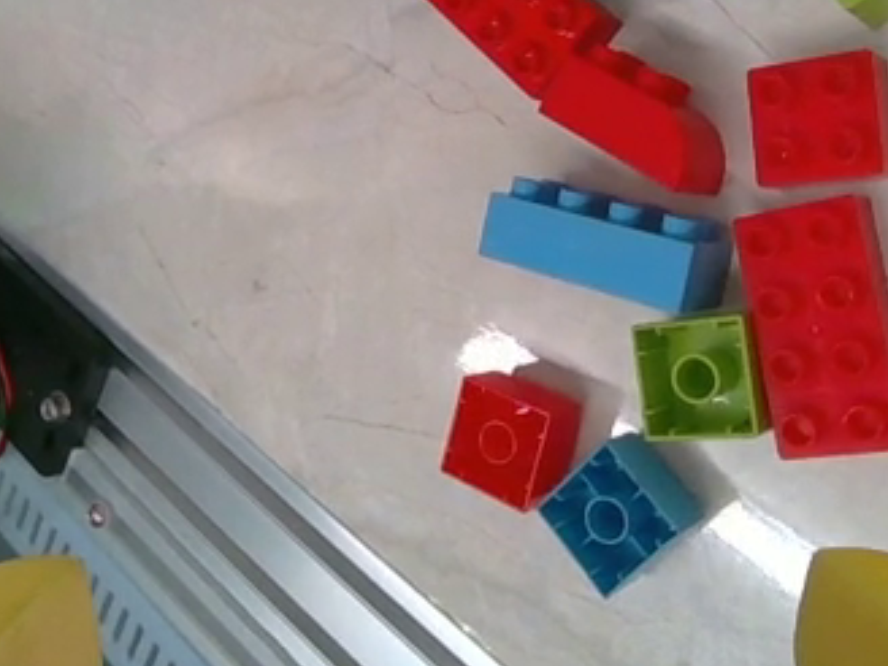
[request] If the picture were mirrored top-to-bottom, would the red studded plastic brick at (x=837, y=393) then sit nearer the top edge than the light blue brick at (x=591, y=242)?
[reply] yes
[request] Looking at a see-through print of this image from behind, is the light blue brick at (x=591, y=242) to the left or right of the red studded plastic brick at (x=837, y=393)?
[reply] right
